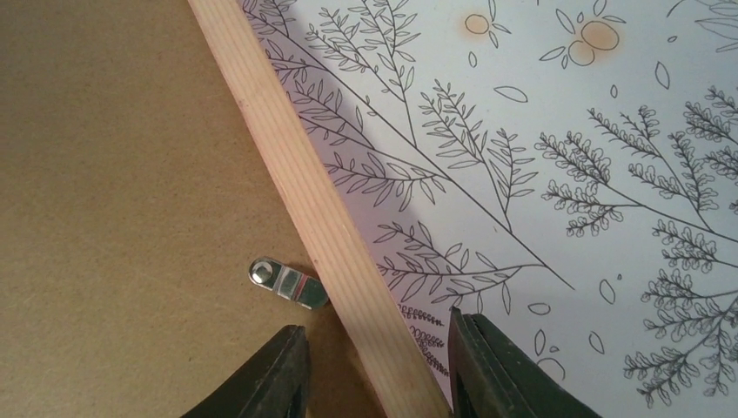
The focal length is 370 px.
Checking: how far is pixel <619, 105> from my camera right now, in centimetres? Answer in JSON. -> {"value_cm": 12.1}
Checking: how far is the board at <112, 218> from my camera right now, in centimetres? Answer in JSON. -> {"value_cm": 11.6}
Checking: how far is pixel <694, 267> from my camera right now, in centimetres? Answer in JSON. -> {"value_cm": 10.9}
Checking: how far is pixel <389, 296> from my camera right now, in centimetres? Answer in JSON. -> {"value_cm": 9.7}
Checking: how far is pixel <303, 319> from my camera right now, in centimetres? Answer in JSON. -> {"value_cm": 10.8}
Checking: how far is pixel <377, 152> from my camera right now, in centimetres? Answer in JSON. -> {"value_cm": 12.2}
